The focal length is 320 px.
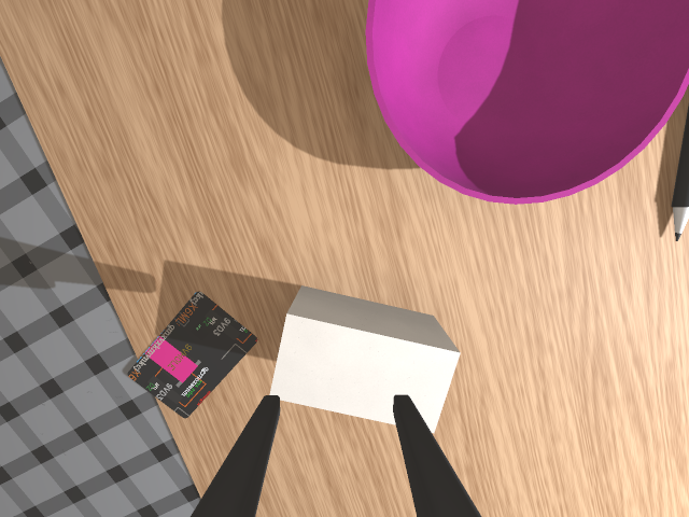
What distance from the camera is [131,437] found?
243 millimetres

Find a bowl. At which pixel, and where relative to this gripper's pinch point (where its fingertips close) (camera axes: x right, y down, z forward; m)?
(526, 87), offset (0.111, -0.161, 0.056)

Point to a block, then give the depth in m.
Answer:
(362, 357), 0.168 m

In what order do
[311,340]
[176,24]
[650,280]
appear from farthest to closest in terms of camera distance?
[650,280] > [176,24] > [311,340]

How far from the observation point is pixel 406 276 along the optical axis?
21.4cm

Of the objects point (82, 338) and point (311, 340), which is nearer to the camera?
point (311, 340)

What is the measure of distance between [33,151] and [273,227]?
0.527 feet

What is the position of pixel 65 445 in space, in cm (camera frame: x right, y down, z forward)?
(-21.5, 14.4, 24.5)

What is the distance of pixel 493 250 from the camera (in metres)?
0.21

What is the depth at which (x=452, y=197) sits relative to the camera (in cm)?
20.4

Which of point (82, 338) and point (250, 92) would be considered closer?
point (250, 92)

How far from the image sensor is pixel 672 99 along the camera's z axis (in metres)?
0.15

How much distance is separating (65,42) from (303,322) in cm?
21.9

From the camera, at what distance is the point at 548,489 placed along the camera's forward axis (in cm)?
24.5

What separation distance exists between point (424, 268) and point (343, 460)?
0.520 ft

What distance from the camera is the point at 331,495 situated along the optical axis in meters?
0.25

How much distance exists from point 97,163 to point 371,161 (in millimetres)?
174

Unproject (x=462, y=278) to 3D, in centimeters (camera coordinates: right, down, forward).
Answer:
(7.9, 1.3, 21.4)

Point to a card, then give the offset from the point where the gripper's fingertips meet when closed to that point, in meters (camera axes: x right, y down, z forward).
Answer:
(192,354), offset (-0.105, 0.008, 0.094)

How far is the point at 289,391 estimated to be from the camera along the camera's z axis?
172 millimetres
